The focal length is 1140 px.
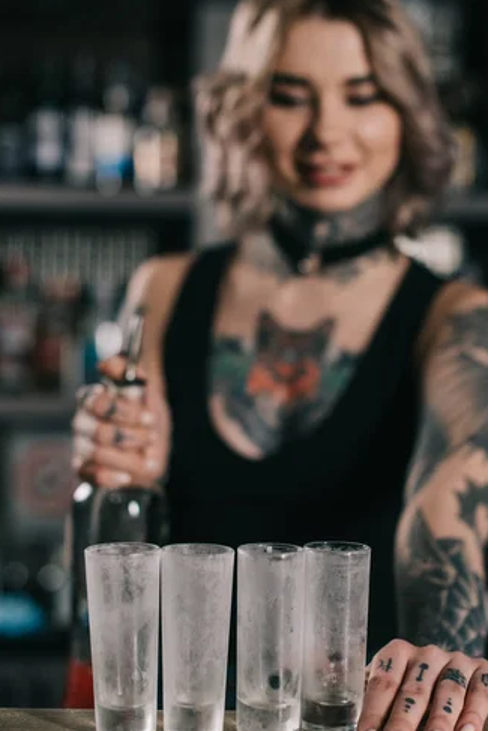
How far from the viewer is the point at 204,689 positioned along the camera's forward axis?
2.56 ft

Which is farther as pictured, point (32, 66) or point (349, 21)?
point (32, 66)

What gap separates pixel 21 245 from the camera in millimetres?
3043

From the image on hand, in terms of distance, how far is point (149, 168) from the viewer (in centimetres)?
278

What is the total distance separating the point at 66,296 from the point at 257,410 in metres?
1.48

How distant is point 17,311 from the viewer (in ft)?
9.29

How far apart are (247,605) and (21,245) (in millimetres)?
2388

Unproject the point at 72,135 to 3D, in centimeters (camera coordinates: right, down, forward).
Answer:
(-42, -57, 283)

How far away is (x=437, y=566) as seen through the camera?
1.13 meters

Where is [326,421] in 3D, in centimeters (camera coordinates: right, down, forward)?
(11, 7, 149)

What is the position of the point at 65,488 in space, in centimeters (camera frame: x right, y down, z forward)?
(-49, 34, 311)

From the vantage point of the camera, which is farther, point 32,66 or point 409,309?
point 32,66

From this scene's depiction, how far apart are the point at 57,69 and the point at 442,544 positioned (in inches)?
86.5

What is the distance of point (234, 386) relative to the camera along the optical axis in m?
1.56

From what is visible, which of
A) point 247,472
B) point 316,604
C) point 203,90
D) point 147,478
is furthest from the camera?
point 203,90

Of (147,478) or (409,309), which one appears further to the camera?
(409,309)

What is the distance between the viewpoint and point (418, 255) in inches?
114

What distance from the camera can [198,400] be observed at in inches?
60.9

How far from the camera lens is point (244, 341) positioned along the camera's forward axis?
5.24 feet

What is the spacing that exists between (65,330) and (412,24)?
153cm

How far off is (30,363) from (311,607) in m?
2.14

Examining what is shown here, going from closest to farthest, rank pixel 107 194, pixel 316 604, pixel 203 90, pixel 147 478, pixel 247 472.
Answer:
pixel 316 604 → pixel 147 478 → pixel 247 472 → pixel 203 90 → pixel 107 194

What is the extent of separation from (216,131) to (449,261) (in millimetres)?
1264
